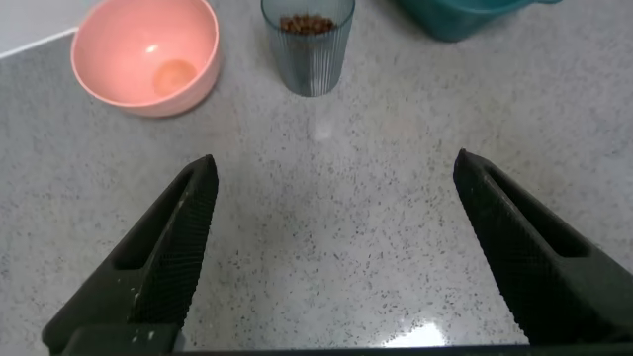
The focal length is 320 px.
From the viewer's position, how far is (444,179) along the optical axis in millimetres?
339

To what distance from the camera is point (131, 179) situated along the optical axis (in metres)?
0.352

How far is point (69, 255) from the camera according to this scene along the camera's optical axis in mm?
329

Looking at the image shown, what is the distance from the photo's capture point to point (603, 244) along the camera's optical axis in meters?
0.316

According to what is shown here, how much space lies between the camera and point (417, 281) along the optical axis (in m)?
0.310

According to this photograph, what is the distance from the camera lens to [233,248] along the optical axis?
0.325 meters

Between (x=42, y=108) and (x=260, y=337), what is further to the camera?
(x=42, y=108)

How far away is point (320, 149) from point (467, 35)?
21.7 cm

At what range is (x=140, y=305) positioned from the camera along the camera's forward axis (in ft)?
0.221

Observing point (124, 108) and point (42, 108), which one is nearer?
point (124, 108)

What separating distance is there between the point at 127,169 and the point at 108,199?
37mm

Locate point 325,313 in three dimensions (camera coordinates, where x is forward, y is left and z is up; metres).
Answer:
(0.304, -0.015, -0.131)

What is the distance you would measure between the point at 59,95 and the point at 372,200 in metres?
0.397

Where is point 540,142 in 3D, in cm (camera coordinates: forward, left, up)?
(34.8, -25.3, 3.7)

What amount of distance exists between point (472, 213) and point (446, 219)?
0.236 m

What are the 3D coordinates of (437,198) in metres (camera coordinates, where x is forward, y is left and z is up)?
(0.333, -0.133, -0.022)

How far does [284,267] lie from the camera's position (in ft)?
1.043

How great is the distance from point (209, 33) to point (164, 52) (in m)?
0.075

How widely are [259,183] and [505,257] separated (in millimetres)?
279

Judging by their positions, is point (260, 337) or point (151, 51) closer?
point (260, 337)

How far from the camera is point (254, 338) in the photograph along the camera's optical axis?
29.9cm
